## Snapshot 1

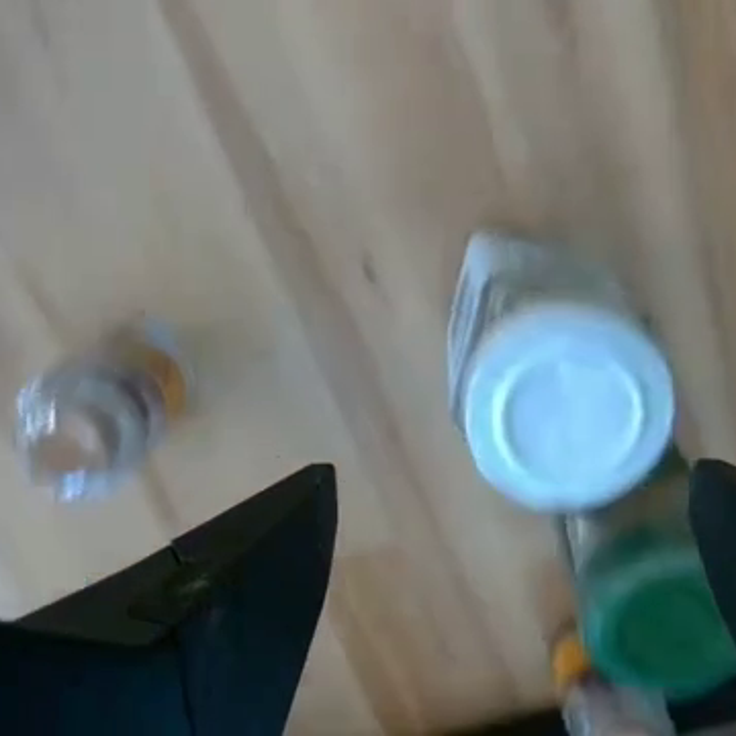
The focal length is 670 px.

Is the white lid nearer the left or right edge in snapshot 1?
Right

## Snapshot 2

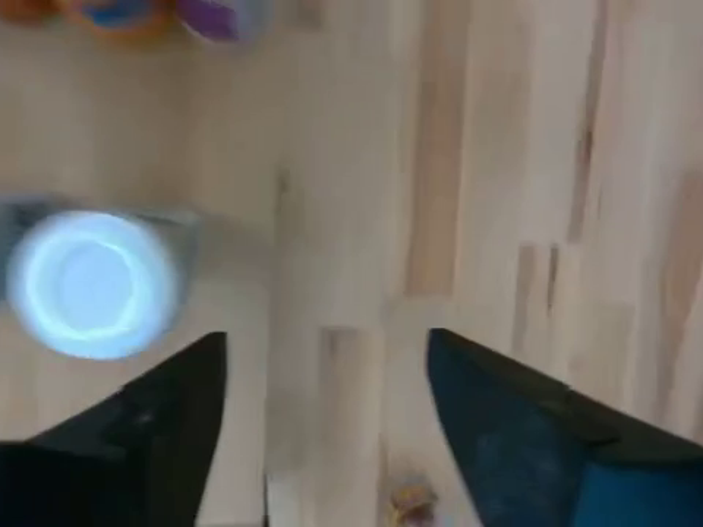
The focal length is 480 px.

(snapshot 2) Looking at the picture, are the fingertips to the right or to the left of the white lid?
Right

